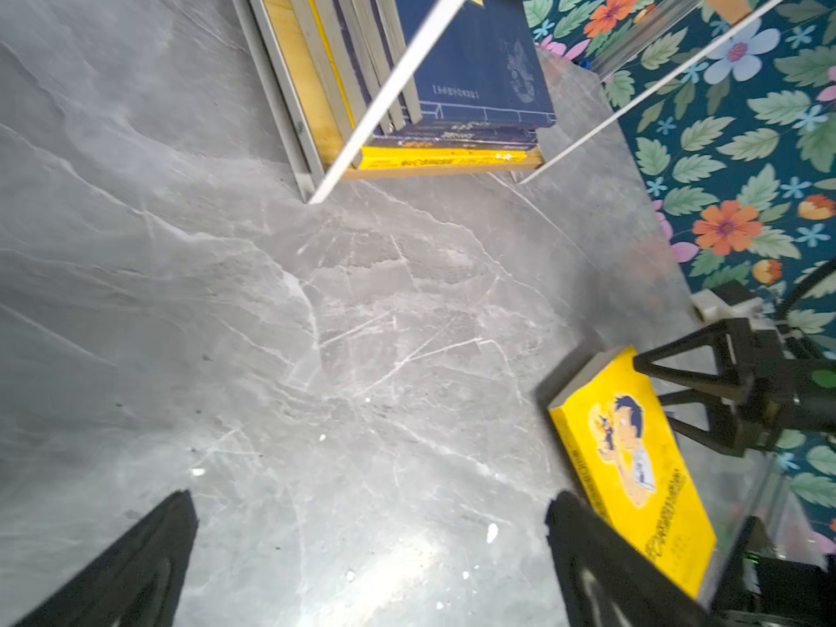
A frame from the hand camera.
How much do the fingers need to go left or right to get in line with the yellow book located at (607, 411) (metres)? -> Looks like 0.229 metres right.
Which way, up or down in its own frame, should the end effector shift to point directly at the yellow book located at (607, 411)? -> Move down.
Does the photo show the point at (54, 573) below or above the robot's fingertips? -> In the photo, the point at (54, 573) is below the robot's fingertips.
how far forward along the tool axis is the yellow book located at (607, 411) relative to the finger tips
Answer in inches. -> Close to 8.2 inches.
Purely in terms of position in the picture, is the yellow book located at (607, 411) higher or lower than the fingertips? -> The yellow book located at (607, 411) is higher in the picture.
